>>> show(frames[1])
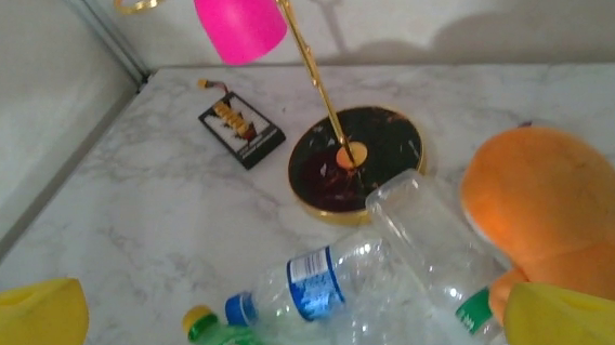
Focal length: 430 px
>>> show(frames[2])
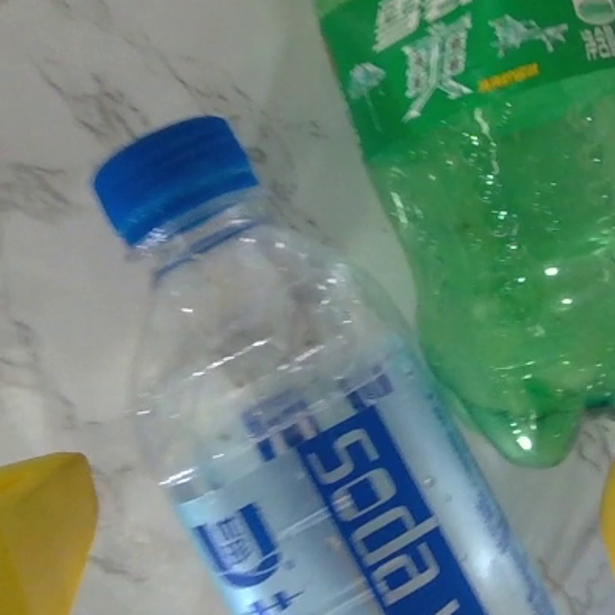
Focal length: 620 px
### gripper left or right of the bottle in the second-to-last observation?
left

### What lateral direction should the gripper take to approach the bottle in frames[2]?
right

